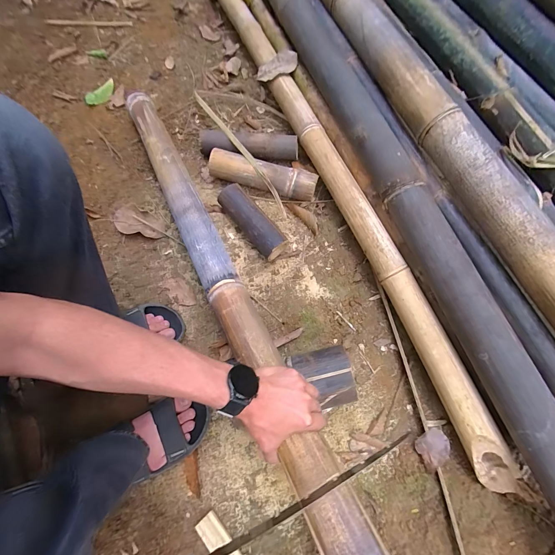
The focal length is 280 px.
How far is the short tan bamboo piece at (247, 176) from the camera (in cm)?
66.8
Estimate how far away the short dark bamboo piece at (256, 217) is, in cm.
62.6
